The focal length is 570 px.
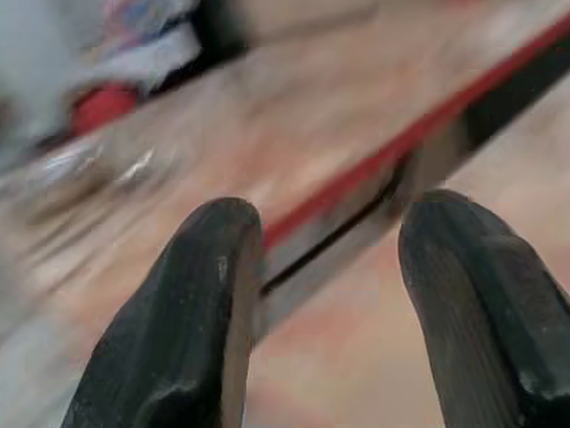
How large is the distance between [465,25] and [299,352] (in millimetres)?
733

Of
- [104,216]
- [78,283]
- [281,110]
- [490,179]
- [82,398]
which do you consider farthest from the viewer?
[281,110]

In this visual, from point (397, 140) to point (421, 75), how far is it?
0.213 metres

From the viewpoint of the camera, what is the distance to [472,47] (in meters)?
0.755

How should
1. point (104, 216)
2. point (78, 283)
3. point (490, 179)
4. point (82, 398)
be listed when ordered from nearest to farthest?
point (82, 398), point (490, 179), point (78, 283), point (104, 216)

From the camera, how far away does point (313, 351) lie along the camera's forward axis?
0.905 ft

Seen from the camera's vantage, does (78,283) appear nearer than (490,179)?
No

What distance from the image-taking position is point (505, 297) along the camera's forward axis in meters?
0.067

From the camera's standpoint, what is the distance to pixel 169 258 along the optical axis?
0.076 meters

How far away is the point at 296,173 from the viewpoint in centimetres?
53.0

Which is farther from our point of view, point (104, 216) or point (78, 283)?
point (104, 216)

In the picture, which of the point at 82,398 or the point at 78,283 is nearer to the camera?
the point at 82,398

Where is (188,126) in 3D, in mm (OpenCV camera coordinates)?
(-147, -136, 851)

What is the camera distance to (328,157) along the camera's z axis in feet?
1.783

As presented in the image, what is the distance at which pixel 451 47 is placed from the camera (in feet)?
2.561

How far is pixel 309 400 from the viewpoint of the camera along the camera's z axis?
248 mm

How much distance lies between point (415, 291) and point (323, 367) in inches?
6.84

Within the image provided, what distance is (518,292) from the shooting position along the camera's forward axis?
0.218 ft

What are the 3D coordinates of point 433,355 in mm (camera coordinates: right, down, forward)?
(24, 23, 91)

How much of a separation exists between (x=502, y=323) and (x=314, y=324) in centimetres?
23.4

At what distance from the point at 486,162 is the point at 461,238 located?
13.42 inches

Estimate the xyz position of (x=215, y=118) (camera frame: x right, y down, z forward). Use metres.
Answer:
(-0.105, -0.147, 0.842)

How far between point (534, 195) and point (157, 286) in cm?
31.4
